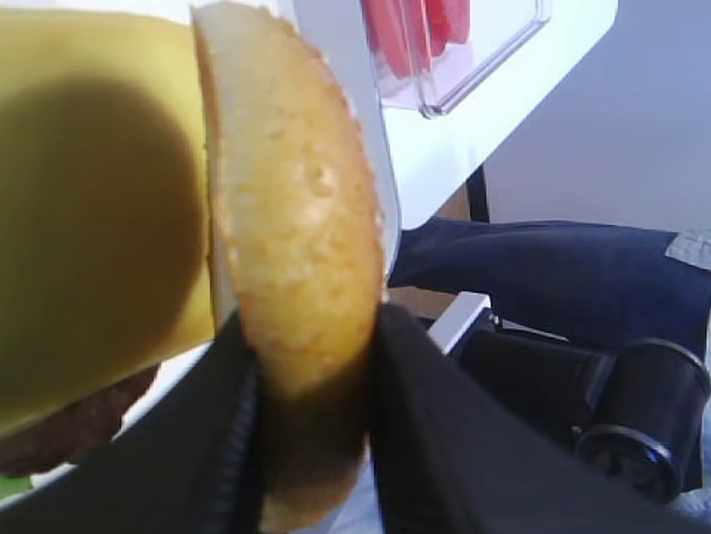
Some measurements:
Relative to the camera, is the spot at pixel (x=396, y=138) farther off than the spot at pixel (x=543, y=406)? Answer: no
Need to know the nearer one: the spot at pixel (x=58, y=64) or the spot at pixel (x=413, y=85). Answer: The closer one is the spot at pixel (x=58, y=64).
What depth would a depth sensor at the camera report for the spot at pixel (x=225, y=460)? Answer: I'd estimate 7.4 cm.
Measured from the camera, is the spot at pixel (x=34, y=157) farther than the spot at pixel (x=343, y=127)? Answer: yes
